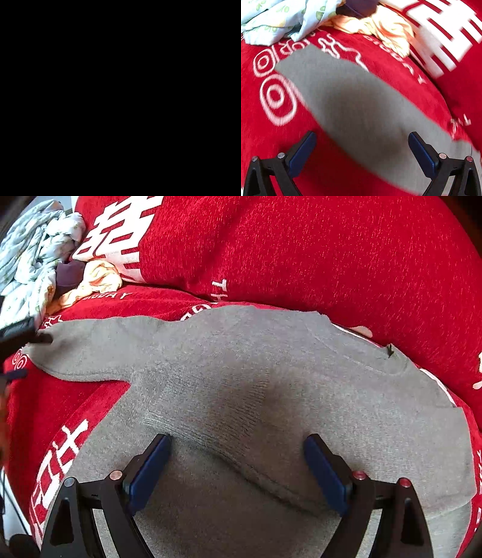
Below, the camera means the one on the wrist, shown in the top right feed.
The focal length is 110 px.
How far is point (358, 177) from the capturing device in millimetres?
98

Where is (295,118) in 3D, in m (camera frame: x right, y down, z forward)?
(-0.075, 0.023, 0.109)

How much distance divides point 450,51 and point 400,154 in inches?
9.70

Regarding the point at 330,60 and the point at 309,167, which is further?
the point at 330,60

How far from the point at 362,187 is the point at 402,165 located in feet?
0.192

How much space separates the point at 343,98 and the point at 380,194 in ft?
0.425

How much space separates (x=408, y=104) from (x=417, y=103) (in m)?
0.028

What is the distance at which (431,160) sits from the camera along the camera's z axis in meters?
0.060

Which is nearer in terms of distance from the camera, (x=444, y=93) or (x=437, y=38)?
(x=437, y=38)

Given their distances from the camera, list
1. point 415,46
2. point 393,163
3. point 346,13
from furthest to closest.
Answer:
point 415,46 → point 346,13 → point 393,163

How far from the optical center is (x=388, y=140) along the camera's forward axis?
0.422ft

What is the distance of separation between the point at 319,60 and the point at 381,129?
13.6 centimetres

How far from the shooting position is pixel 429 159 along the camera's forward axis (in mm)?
61

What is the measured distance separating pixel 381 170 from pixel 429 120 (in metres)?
0.128

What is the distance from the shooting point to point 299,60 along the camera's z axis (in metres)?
0.149

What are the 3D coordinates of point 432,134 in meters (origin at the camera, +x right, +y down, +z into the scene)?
(0.124, 0.063, 0.157)

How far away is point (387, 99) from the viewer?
157mm

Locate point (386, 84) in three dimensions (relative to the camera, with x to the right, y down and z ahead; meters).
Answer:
(0.039, -0.021, 0.172)

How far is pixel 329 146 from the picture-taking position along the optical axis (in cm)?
10.7

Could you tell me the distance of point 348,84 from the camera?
0.152 meters

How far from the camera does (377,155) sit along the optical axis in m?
0.116

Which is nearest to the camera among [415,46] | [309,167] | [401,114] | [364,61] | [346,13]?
[309,167]

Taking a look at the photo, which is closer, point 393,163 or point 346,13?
point 393,163
